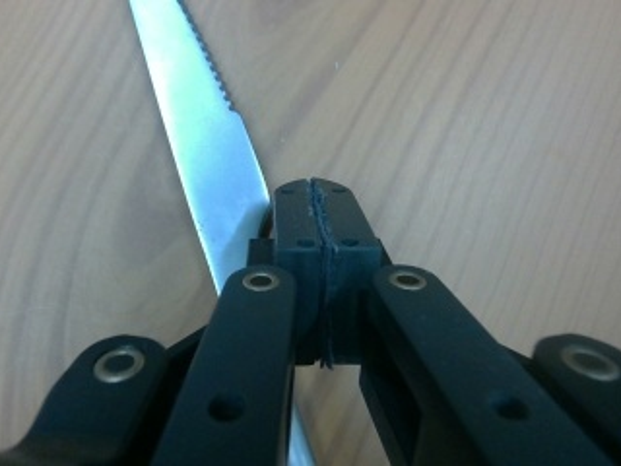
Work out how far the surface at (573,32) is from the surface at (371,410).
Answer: 12.2cm
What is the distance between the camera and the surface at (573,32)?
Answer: 12.7cm
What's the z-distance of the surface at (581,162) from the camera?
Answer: 12.3cm
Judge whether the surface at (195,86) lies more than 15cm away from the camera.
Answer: no
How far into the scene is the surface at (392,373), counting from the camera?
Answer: 7.2cm
